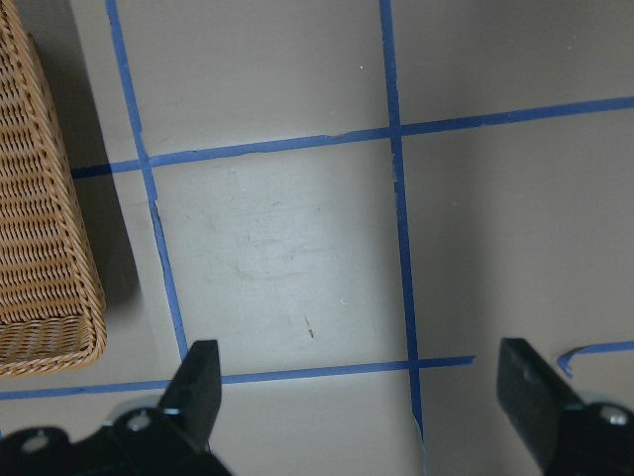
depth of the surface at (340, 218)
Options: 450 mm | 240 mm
450 mm

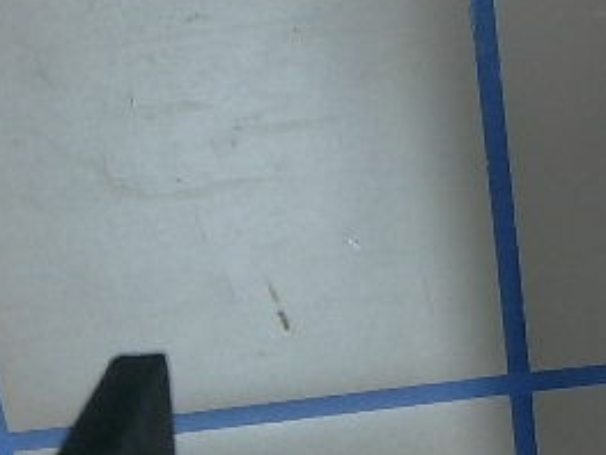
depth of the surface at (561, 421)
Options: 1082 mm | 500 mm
500 mm

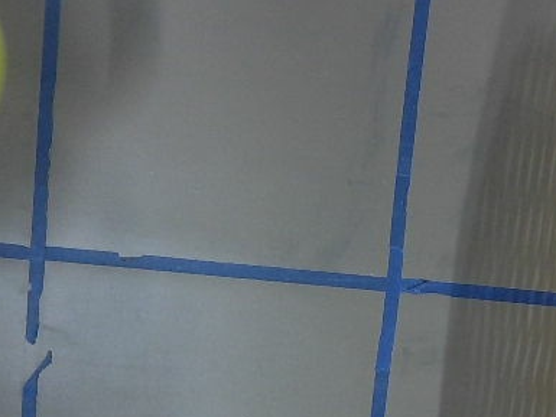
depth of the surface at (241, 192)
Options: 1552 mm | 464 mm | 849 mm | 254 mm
464 mm

